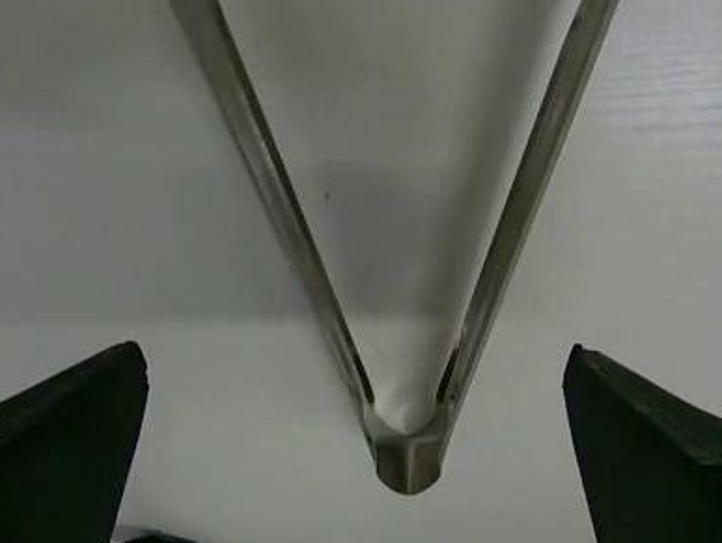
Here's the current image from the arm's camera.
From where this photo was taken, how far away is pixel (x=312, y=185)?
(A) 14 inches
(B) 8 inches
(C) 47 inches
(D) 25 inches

B

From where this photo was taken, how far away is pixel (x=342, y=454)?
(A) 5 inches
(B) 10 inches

B

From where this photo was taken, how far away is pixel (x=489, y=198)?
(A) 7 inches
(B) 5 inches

A

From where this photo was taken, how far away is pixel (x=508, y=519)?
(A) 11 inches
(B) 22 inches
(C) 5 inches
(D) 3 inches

A

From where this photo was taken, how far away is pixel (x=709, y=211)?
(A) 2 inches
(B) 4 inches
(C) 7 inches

C

